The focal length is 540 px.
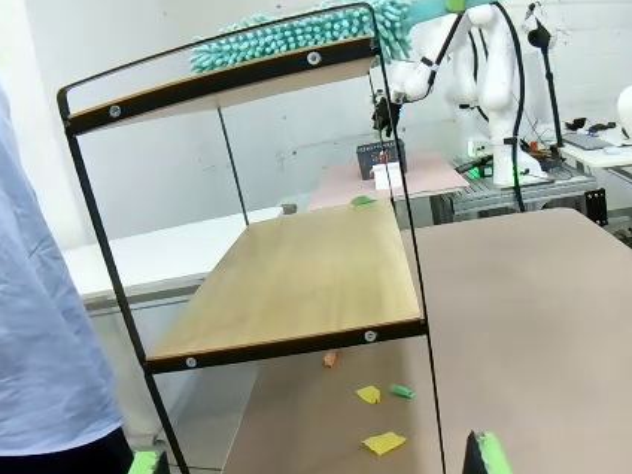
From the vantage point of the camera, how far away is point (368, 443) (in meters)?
0.479

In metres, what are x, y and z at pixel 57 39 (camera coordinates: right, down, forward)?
(-1.033, -0.835, 1.935)

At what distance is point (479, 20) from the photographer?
6.051ft

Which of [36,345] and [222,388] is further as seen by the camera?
[222,388]

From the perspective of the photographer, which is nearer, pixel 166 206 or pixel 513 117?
pixel 513 117

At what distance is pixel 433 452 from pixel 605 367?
223 mm

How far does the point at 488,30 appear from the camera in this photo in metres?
1.854

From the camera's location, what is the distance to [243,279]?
0.501 m

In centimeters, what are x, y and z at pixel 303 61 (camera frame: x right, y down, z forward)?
(-0.6, -10.2, 30.4)

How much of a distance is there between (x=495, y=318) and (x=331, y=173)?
81.35 inches

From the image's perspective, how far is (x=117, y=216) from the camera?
2.244 m

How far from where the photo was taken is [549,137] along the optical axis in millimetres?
2494

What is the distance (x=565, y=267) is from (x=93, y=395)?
711 mm

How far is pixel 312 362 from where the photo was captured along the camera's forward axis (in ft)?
2.167

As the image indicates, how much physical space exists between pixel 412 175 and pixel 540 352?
5.635 feet

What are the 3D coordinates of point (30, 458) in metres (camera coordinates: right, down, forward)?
(-0.337, 0.257, 0.536)

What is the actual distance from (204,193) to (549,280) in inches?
117.13

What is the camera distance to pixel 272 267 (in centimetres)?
52.5

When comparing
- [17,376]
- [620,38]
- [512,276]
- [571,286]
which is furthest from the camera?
[620,38]

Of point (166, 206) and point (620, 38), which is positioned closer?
point (166, 206)

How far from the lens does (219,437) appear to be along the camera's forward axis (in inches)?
79.43

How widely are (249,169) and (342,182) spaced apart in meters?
1.491

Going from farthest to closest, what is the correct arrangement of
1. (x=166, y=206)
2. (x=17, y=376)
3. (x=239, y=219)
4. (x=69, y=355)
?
(x=166, y=206), (x=239, y=219), (x=69, y=355), (x=17, y=376)
